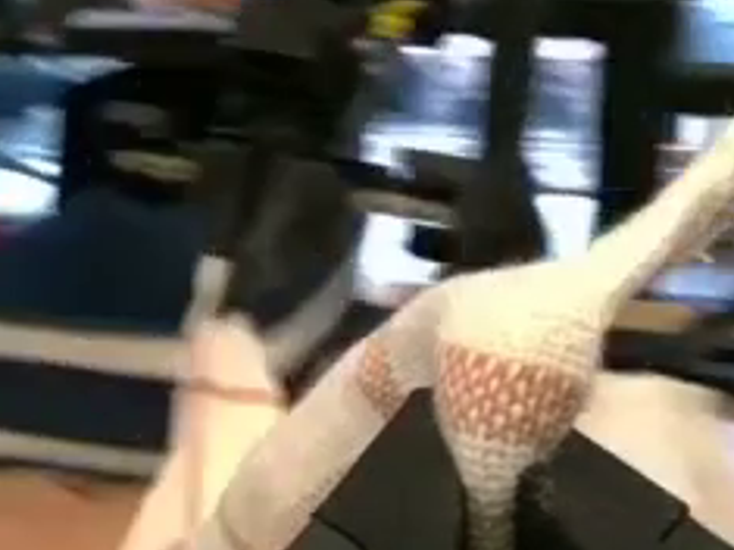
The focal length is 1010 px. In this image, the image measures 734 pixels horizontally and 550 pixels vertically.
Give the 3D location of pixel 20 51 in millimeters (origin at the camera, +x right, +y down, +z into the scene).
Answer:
(-778, -500, 2239)

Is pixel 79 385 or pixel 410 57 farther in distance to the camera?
pixel 79 385

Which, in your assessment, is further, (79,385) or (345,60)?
(79,385)

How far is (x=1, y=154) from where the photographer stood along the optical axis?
3376 millimetres

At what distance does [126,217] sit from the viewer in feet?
3.08

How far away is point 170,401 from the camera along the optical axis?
2.097 ft

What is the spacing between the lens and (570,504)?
0.251ft

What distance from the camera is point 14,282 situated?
771 mm

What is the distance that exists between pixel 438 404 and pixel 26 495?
25.27 inches

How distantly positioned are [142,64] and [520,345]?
7.743ft

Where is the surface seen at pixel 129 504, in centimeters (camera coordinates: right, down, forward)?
(-15.6, 15.0, 66.2)

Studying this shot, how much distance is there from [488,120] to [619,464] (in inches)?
28.08

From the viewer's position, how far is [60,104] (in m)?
2.92

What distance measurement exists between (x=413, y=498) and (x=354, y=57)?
0.38 meters

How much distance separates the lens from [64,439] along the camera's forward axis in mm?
680

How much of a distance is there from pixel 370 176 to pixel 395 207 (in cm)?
1.9

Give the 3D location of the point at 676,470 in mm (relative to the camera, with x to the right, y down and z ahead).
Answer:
(206, 131, 681)

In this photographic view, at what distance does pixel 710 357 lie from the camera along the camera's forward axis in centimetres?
83.6

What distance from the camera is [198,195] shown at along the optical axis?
1.577ft
